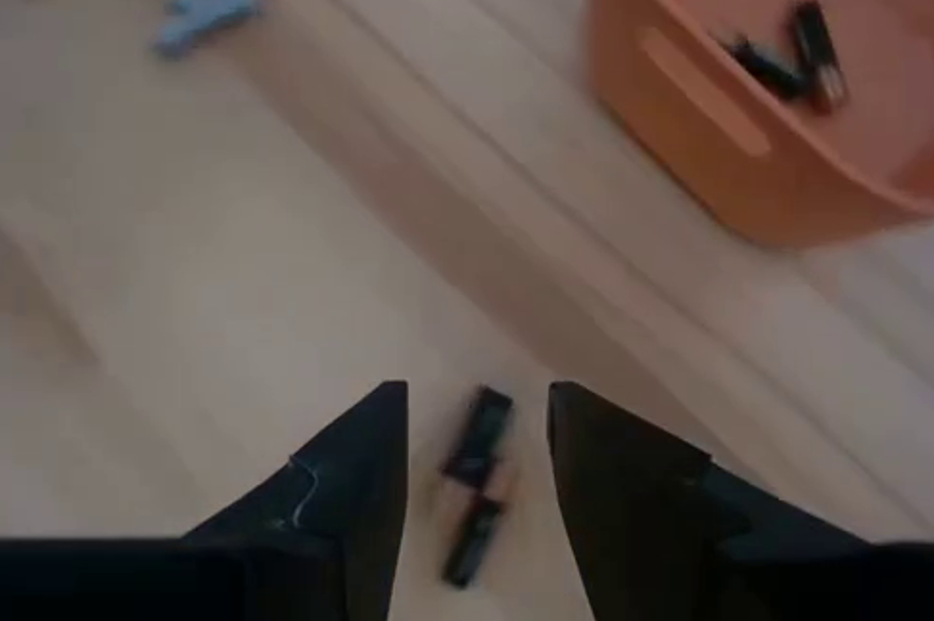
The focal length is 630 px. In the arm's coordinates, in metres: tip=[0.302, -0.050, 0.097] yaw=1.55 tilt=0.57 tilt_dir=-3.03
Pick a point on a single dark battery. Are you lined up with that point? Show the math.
Single dark battery: pixel (480, 436)
Where the gripper would land: (472, 414)
Offset right in the picture: about 0.003 m
Offset up in the picture: about -0.007 m
Picture right, in the arm's axes = (cos(yaw), sin(yaw)) = (cos(1.55), sin(1.55)) = (0.021, 1.000)
Picture up, in the arm's axes = (-sin(yaw), cos(yaw)) = (-1.000, 0.021)
Move = offset right * picture right + offset up * picture up = 0.003 * (0.021, 1.000) + (-0.007) * (-1.000, 0.021) = (0.007, 0.003) m
Target = tip + move = (0.302, -0.050) + (0.007, 0.003) = (0.309, -0.047) m
Distance to move = sqrt(0.007^2 + 0.003^2) = 0.008 m
Lined up (within 0.02 m)? 0.008 < 0.02, so yes
